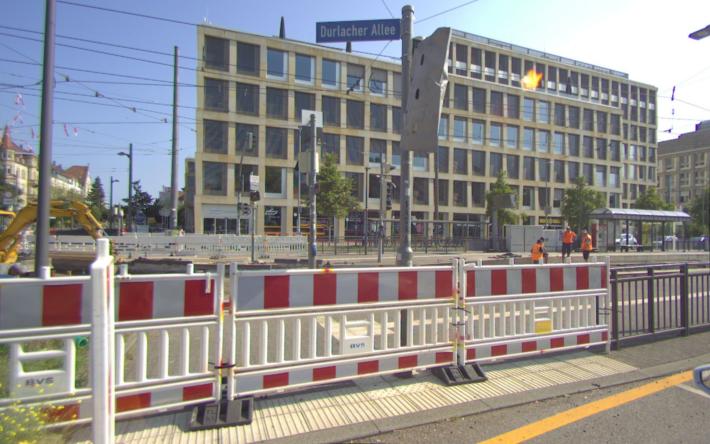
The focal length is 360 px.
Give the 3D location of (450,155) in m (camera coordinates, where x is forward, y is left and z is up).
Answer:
(43.17, -10.97, 7.92)

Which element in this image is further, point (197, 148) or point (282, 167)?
point (282, 167)

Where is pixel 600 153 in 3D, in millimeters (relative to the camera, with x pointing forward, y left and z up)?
(53185, -35514, 9952)

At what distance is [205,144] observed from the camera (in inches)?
1321

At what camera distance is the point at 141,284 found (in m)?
12.7

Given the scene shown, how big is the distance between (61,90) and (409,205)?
3943 centimetres

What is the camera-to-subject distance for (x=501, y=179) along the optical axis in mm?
37275

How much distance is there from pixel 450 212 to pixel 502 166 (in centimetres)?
969

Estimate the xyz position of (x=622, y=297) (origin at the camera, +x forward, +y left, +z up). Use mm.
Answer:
(7829, -5693, -1498)

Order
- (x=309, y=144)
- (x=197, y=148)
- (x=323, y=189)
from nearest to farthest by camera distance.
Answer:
(x=309, y=144), (x=323, y=189), (x=197, y=148)

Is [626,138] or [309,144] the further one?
[626,138]

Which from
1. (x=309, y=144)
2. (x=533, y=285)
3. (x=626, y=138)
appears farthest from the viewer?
(x=626, y=138)

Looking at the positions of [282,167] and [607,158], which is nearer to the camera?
[282,167]

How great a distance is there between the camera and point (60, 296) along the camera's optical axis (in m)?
9.71

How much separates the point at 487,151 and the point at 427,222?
40.2ft

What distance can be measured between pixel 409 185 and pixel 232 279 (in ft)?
97.6

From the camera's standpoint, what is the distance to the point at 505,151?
4617cm

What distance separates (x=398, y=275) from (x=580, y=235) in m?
16.8

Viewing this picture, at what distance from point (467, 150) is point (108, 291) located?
4039 cm

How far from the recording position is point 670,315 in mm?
4945

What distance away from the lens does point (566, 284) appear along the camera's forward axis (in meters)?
4.11

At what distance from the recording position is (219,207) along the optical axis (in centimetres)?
3392

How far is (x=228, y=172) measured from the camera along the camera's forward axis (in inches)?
1339
